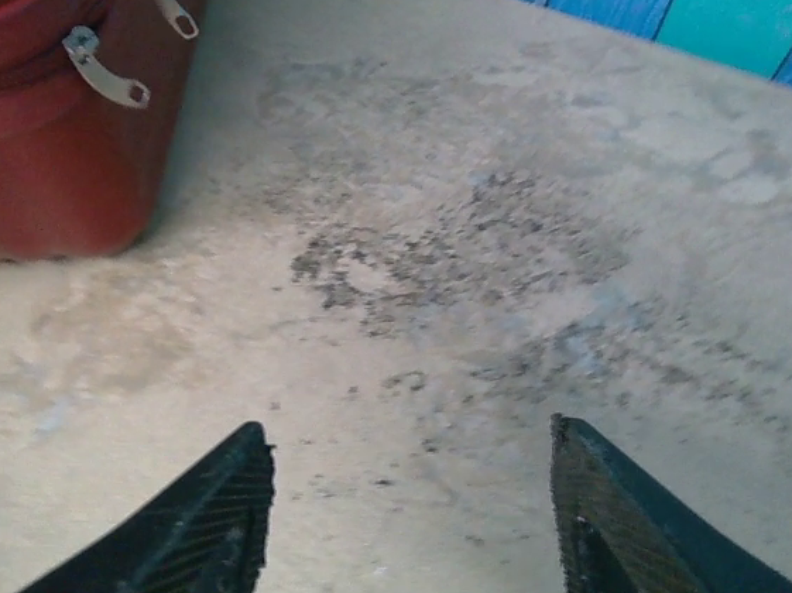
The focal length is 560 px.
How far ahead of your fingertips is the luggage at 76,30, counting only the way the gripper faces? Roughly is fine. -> 6 inches.
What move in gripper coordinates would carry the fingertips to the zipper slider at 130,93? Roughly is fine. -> Left: 5 inches / up: 1 inch / forward: 6 inches.
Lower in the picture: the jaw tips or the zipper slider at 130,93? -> In the picture, the jaw tips appear lower than the zipper slider at 130,93.
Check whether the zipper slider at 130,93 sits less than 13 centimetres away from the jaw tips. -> No.
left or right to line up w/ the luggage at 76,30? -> Left.
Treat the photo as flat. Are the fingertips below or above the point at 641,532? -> The fingertips appear above the point at 641,532 in the photo.
